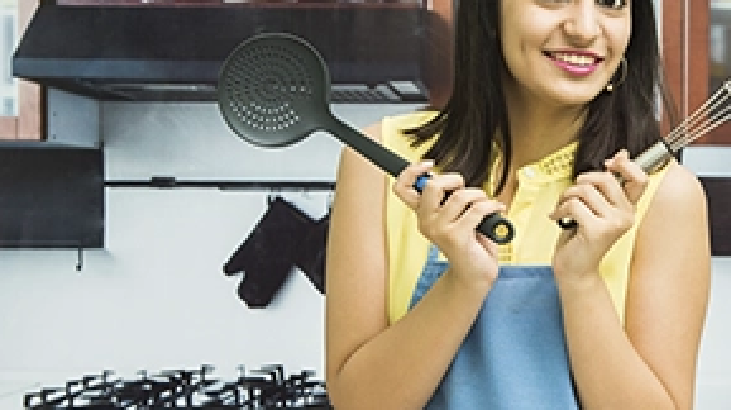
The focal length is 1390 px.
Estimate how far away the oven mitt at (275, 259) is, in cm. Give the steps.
Opposite edges: (270, 197), (269, 305)
True size: about 21.6 cm
Apparent size = sqrt((270 - 269)^2 + (305 - 197)^2) = 108 px
Distance from the camera = focal length * true size / apparent size = 1390 * 21.6 / 108 = 278.0 cm
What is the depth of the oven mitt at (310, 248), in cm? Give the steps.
Opposite edges: (328, 212), (323, 294)
True size: about 16.4 cm
Apparent size = sqrt((328 - 323)^2 + (294 - 212)^2) = 82 px
Distance from the camera = focal length * true size / apparent size = 1390 * 16.4 / 82 = 278.0 cm
